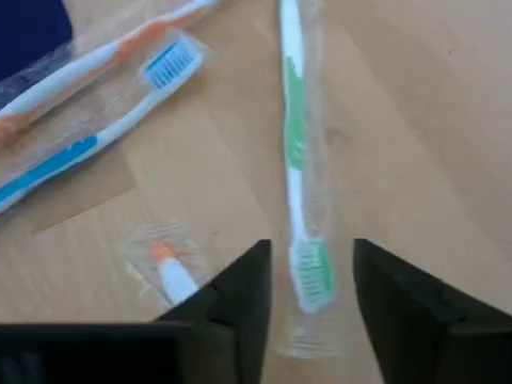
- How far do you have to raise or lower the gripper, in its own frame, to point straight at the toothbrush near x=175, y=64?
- The gripper should go 5.6 cm up.
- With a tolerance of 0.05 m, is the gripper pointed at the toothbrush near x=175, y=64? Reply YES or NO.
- NO
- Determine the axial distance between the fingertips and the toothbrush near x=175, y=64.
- Still 8.3 cm.
